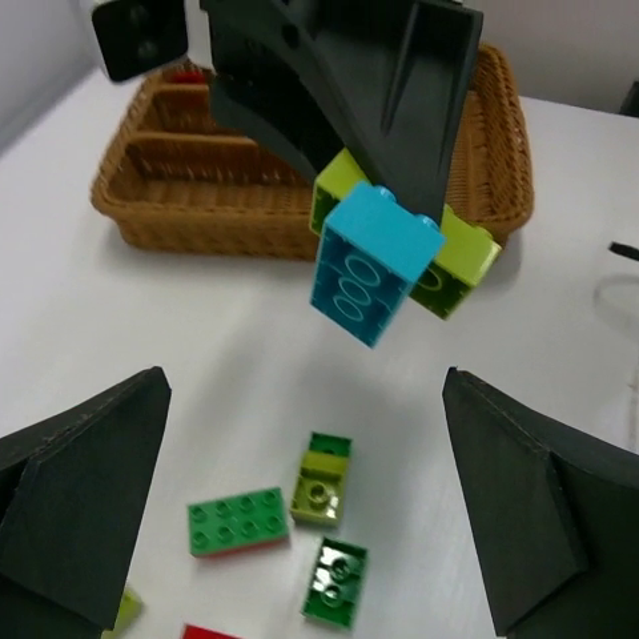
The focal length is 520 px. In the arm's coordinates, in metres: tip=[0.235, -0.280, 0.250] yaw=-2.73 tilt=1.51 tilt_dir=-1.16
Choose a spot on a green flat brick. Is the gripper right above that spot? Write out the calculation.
Green flat brick: at (237, 519)
Spot straight below the gripper: (337, 559)
Offset right in the picture ~ -0.065 m
Offset up in the picture ~ 0.024 m
Picture right, in the arm's axes = (cos(yaw), sin(yaw)) = (cos(-2.73), sin(-2.73)) = (-0.916, -0.400)
Picture up, in the arm's axes = (-sin(yaw), cos(yaw)) = (0.400, -0.916)
Move = offset right * picture right + offset up * picture up = -0.065 * (-0.916, -0.400) + 0.024 * (0.400, -0.916) = (0.069, 0.004) m
Target = tip + move = (0.235, -0.280) + (0.069, 0.004) = (0.304, -0.276) m
Distance to move = sqrt(0.069**2 + 0.004**2) = 0.069 m
Lined up (within 0.02 m)? 0.069 >= 0.02, so no
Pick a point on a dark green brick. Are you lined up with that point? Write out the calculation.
Dark green brick: at (336, 585)
Spot straight below the gripper: (337, 559)
Offset right in the picture ~ -0.002 m
Offset up in the picture ~ -0.014 m
Picture right, in the arm's axes = (cos(yaw), sin(yaw)) = (cos(-2.73), sin(-2.73)) = (-0.916, -0.400)
Picture up, in the arm's axes = (-sin(yaw), cos(yaw)) = (0.400, -0.916)
Move = offset right * picture right + offset up * picture up = -0.002 * (-0.916, -0.400) + (-0.014) * (0.400, -0.916) = (-0.004, 0.014) m
Target = tip + move = (0.235, -0.280) + (-0.004, 0.014) = (0.231, -0.266) m
Distance to move = sqrt((-0.004)**2 + 0.014**2) = 0.015 m
Lined up (within 0.02 m)? 0.015 < 0.02, so yes
